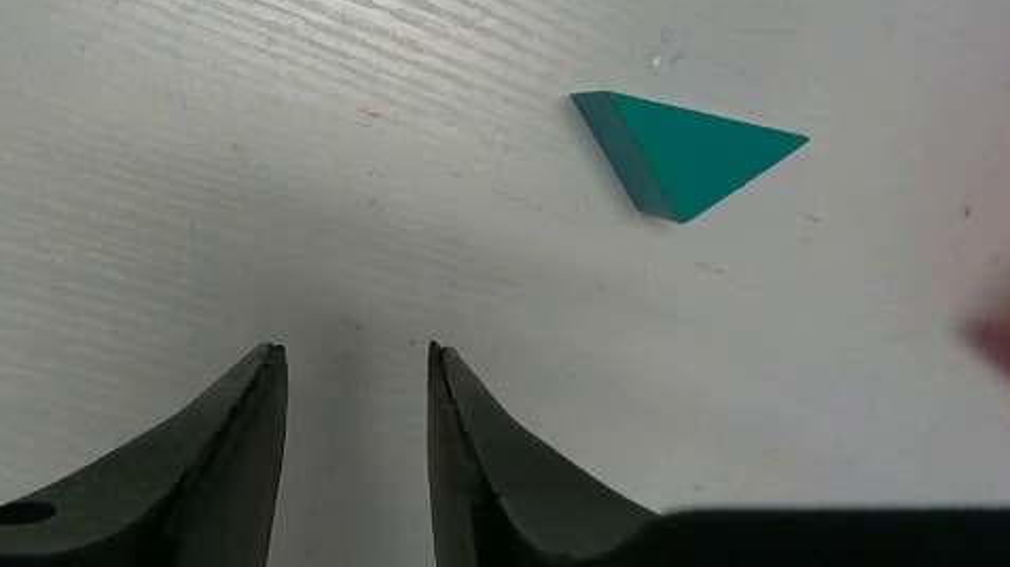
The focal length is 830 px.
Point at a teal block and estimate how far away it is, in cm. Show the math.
Location: (678, 157)
Endpoints: (668, 219), (693, 110)
Size in the image = √((693 − 668)² + (219 − 110)²) = 112 px
Real size ≈ 2.5 cm
Depth = focal length × real size / size in the image = 830 × 2.5 / 112 = 18.5 cm
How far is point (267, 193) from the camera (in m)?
0.199
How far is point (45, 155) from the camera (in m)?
0.192
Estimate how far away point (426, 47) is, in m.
0.196
